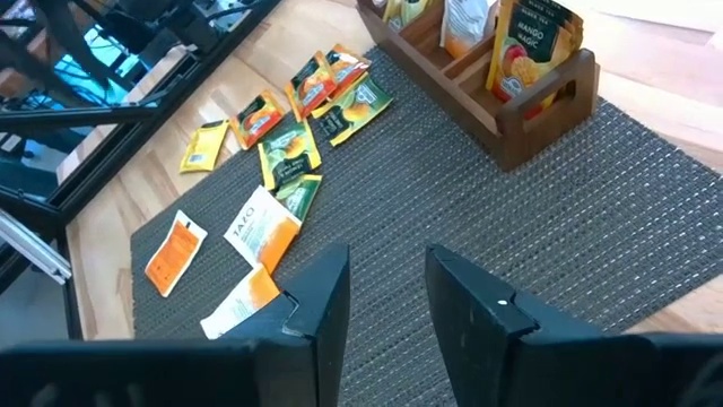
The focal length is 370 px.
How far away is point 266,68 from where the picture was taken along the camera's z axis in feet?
1.658

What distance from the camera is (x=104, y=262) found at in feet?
1.547

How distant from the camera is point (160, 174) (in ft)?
1.657

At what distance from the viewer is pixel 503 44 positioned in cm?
27.6

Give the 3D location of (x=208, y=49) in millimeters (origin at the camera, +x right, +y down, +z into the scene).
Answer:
(-231, -233, 562)

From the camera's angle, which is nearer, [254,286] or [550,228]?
[550,228]

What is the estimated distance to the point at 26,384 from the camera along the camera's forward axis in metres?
0.034

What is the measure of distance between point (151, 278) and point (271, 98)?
0.832ft

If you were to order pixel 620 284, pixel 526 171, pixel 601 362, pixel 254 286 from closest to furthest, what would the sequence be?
pixel 601 362 → pixel 620 284 → pixel 526 171 → pixel 254 286

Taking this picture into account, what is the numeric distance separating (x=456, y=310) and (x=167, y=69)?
71.5cm

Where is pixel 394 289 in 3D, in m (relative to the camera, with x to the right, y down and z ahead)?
(0.027, 0.067, 0.280)

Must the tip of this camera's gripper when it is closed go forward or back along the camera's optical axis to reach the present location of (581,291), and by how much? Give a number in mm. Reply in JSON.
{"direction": "forward", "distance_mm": 117}

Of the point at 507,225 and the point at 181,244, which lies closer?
the point at 507,225

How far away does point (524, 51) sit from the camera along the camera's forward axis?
256 millimetres

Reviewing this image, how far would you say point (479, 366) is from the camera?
7.3 cm

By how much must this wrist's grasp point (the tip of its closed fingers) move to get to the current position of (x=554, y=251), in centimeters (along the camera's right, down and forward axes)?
(11.9, 1.5, 13.4)

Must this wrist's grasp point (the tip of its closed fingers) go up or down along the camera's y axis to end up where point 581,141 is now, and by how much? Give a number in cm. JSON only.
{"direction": "up", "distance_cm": 6.2}

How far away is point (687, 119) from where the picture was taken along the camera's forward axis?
242 millimetres

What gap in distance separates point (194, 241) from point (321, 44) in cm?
28.6

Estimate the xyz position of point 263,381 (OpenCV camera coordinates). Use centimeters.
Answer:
(-0.9, 1.7, 3.5)

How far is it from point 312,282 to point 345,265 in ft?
0.042

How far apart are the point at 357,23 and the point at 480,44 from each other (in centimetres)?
21.9

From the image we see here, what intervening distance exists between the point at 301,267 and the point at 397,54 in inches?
8.81

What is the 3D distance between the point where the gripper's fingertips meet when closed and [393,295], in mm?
179

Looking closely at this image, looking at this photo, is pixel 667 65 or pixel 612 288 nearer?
pixel 612 288

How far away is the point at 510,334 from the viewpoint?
0.061m

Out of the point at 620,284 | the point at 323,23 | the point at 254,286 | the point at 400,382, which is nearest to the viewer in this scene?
the point at 620,284
